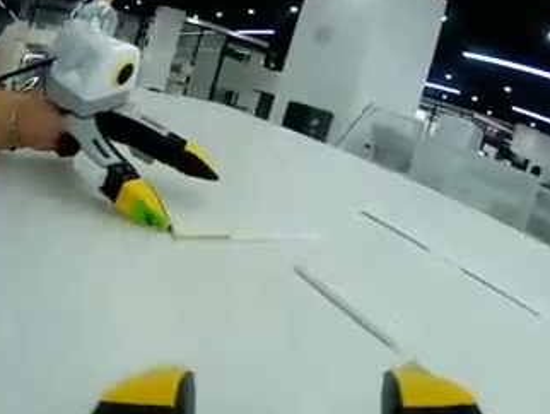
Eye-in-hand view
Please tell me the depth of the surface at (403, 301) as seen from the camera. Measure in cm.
It's 28 centimeters away.
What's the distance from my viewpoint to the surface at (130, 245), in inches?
Its depth is about 10 inches.
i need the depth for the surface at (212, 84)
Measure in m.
The surface at (212, 84) sits about 5.08 meters away.
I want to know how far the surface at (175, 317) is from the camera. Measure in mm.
186 millimeters from the camera.
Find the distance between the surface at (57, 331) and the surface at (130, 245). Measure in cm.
It comes to 10 centimeters.
